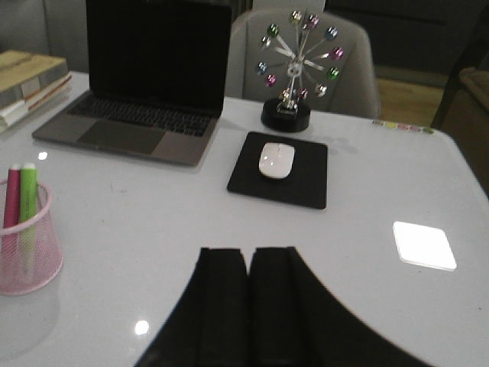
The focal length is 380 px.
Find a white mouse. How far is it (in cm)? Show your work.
Position in the image: (277, 154)
Opposite edges: (260, 157), (292, 164)
Span in the image = √((292 − 260)² + (164 − 157)²) = 33 px
Real span ≈ 5.6 cm
Distance from the camera = focal length × real span ÷ span in the image = 380 × 5.6 ÷ 33 = 64.5 cm
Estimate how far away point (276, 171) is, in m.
0.64
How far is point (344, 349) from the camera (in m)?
0.07
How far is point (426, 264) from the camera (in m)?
0.52
